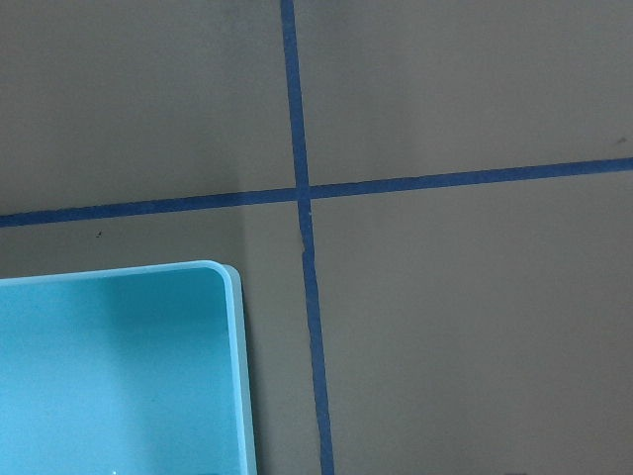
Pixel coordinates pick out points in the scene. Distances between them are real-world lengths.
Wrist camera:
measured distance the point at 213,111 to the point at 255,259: 12.0 cm
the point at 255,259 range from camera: 35.7 cm
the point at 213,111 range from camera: 35.5 cm
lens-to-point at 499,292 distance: 36.3 cm
